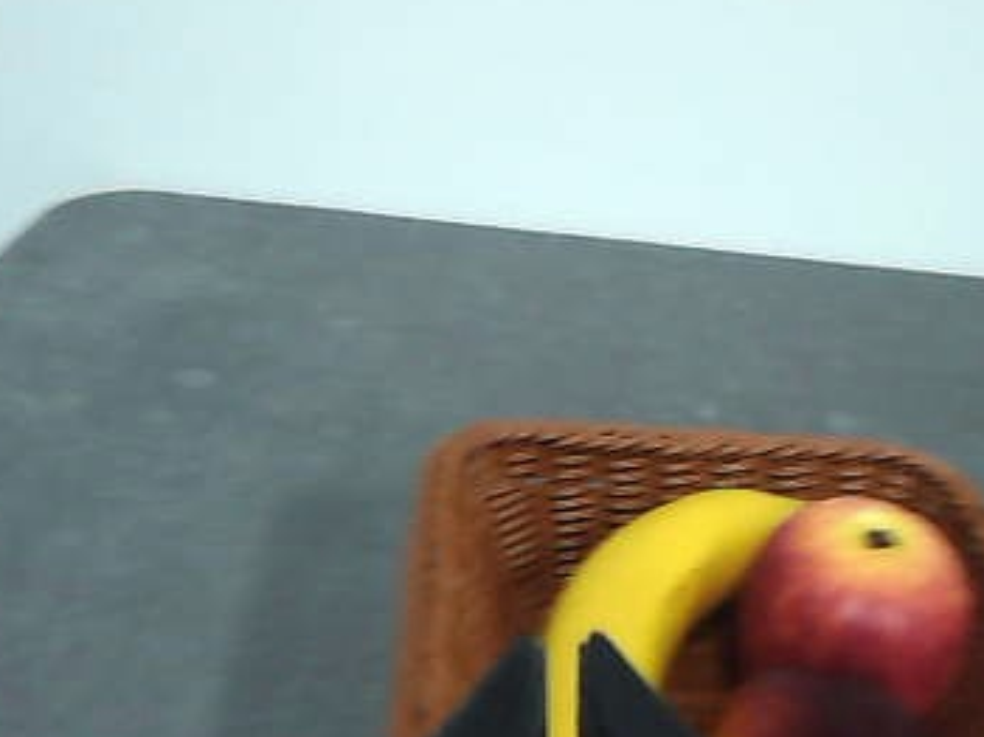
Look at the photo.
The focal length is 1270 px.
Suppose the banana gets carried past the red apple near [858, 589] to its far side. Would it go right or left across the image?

right

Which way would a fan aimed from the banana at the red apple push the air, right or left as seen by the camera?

right

